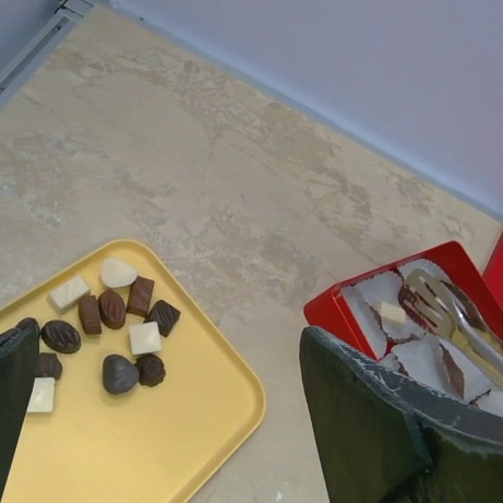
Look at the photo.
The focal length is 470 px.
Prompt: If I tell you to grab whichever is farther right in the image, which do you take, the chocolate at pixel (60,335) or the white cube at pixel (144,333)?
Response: the white cube

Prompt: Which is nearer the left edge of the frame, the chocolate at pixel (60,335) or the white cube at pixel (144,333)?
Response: the chocolate

